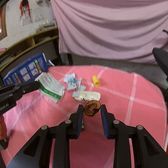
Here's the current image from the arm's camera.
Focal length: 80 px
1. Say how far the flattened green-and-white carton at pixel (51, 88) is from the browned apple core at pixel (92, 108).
Approximately 10.7 cm.
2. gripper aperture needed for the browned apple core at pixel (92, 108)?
Approximately 2.8 cm.
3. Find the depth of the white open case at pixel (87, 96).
16.6 cm or so.
